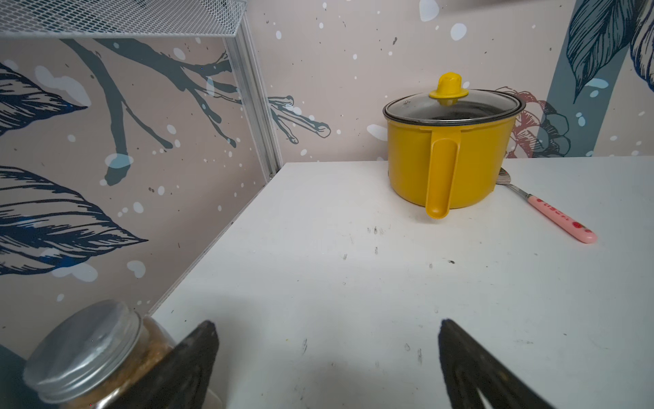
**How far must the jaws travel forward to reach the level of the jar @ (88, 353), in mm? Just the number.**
5

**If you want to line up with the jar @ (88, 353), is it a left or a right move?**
left

